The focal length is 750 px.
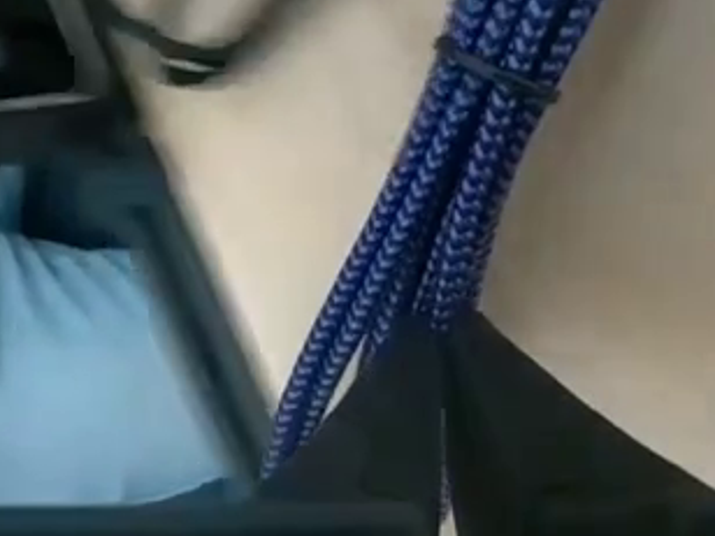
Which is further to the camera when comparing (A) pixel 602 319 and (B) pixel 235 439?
(B) pixel 235 439

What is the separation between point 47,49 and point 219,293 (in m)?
0.056

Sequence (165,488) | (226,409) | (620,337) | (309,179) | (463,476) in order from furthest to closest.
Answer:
(165,488)
(226,409)
(309,179)
(620,337)
(463,476)

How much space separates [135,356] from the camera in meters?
0.526

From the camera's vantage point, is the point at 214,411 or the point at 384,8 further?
the point at 214,411

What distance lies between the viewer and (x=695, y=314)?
0.109 metres

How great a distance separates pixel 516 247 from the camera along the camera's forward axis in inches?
4.70

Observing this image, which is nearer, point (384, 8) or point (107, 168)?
point (384, 8)

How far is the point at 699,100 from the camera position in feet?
0.330

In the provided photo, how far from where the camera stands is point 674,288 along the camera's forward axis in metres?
0.109

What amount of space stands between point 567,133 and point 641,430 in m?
0.047

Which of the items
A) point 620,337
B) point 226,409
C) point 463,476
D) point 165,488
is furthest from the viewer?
point 165,488

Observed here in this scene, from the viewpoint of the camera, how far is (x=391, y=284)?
0.109 m

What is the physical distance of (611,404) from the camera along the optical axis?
0.390 feet

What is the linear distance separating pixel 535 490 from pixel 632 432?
61 millimetres

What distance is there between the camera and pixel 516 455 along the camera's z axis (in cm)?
6.9

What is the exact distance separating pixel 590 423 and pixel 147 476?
1.771 feet

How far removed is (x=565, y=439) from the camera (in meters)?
0.069

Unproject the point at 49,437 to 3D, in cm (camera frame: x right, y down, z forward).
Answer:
(-21.6, 11.9, 53.7)

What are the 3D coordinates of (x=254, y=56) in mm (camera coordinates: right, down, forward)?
(-19, -39, 134)

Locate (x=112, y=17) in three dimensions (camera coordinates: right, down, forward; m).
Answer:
(-0.048, -0.049, 0.145)

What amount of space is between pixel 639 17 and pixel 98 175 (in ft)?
0.350

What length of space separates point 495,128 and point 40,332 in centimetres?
50.0
